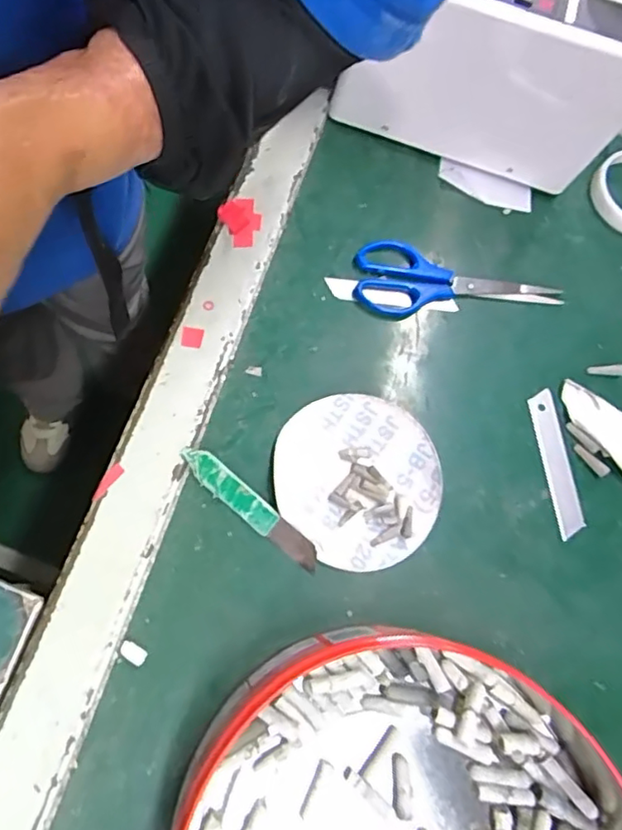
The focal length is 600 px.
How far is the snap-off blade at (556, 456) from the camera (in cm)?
43.6
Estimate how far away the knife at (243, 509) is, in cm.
40.7
